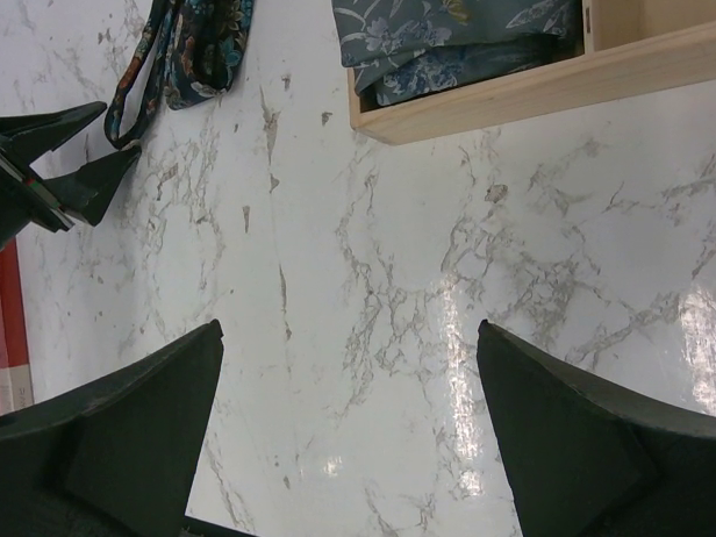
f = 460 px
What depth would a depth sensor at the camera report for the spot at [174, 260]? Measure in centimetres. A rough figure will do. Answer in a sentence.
The photo places the spot at [174, 260] at a depth of 39 centimeters.
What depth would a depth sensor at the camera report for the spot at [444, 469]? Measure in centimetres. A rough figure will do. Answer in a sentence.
The photo places the spot at [444, 469] at a depth of 27 centimeters.
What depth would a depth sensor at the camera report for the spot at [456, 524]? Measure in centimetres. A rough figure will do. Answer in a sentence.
The photo places the spot at [456, 524] at a depth of 26 centimeters.
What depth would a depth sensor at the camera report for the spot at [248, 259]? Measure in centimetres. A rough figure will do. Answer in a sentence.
The photo places the spot at [248, 259] at a depth of 35 centimeters.
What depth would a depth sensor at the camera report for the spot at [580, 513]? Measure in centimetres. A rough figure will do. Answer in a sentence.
The photo places the spot at [580, 513] at a depth of 8 centimeters.
